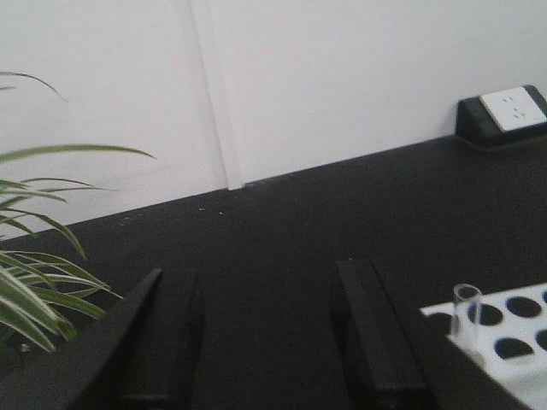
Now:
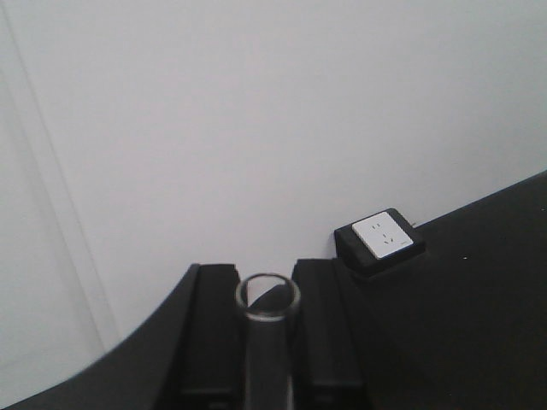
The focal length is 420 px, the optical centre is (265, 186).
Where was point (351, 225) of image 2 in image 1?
[480, 97]
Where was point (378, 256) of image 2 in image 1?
[504, 129]
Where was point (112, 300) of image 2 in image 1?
[237, 131]
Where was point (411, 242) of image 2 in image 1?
[545, 119]
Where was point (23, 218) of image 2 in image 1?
[171, 39]
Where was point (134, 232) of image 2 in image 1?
[262, 70]
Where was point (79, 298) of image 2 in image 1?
[210, 124]
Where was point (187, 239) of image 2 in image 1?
[309, 85]
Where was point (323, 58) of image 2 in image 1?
out of view
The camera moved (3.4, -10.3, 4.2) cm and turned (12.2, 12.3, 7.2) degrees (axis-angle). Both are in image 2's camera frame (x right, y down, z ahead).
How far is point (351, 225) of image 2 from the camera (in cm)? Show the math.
Match in image 1: (480, 97)
Lens distortion: small
Without the rotation = (480, 97) rotated by (-12.2, -12.3, -7.2) degrees = (366, 173)
Shift in y = 173 - 225 = -52 px
Pixels from centre = 173 - 186 = -13 px
Depth = (focal length · move down - pixels from centre · move ahead) / shift = (420 · (-10.3) - (-13) · 4.2) / (-52) = (-4326 - (-54.6)) / (-52) = -4271.4 / (-52) = 82.1 cm
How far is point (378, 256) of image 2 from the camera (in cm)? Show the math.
Match in image 1: (504, 129)
Lens distortion: small
Without the rotation = (504, 129) rotated by (-12.2, -12.3, -7.2) degrees = (392, 199)
Shift in y = 199 - 256 = -57 px
Pixels from centre = 199 - 186 = 13 px
Depth = (focal length · move down - pixels from centre · move ahead) / shift = (420 · (-10.3) - 13 · 4.2) / (-57) = (-4326 - 54.6) / (-57) = -4380.6 / (-57) = 76.9 cm
